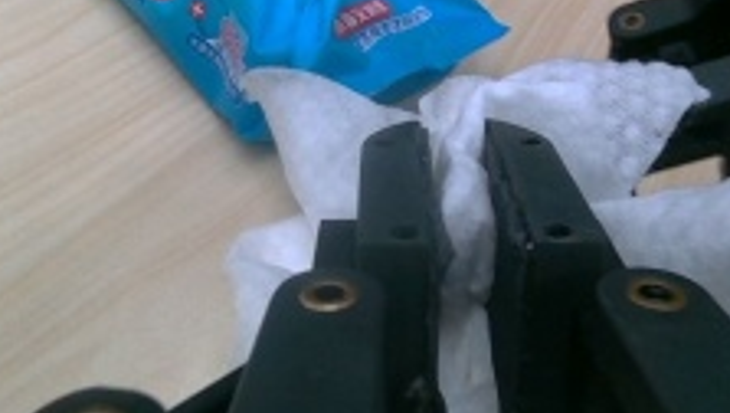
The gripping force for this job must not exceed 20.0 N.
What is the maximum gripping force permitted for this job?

20.0 N

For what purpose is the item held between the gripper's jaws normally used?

It is normally used for wiping or cleaning surfaces or skin.

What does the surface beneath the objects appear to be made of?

It appears to be made of light-coloured wood or a wood-effect laminate.

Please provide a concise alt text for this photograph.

A black robotic gripper holds a crumpled white wipe or tissue near a blue packet on a pale wood-grain surface.

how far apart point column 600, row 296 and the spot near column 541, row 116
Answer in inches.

Best guess: 2.2 inches.

